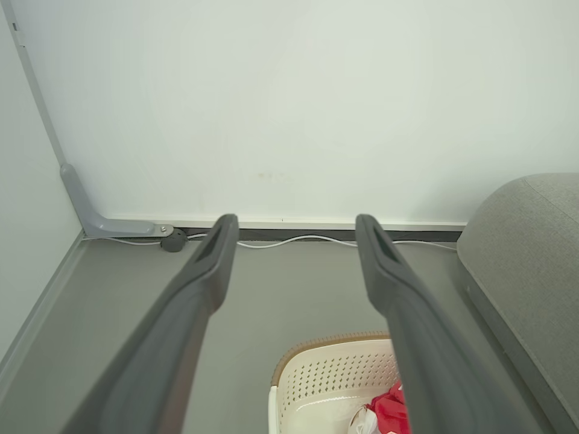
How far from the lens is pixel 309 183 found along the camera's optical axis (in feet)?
2.17

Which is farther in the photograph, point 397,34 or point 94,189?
point 94,189

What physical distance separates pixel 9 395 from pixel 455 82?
3.022ft

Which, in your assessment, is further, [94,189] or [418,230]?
[418,230]

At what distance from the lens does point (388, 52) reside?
1.658 ft

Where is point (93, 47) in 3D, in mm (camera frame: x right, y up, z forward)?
(-312, 270, 442)

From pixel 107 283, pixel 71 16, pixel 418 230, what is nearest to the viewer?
pixel 71 16

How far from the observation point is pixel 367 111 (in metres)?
0.57

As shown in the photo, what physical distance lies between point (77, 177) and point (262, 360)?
49.5 centimetres

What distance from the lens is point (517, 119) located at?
61.4cm

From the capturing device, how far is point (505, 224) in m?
0.53

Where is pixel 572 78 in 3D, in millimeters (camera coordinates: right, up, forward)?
(573, 280, 563)

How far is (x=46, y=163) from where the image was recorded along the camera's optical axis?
1.608 feet

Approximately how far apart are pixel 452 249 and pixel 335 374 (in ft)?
1.70

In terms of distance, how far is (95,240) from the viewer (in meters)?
0.67

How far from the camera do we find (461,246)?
2.085 ft

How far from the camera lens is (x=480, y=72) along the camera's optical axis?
1.779ft

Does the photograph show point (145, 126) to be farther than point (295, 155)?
No

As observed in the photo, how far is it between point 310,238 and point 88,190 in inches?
20.01

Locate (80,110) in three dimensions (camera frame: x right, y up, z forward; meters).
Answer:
(-0.370, 0.189, 0.499)

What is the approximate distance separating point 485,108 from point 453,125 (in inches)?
2.67

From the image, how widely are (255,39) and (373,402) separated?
609 millimetres

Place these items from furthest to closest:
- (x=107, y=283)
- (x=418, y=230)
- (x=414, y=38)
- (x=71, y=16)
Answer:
(x=418, y=230) → (x=107, y=283) → (x=414, y=38) → (x=71, y=16)
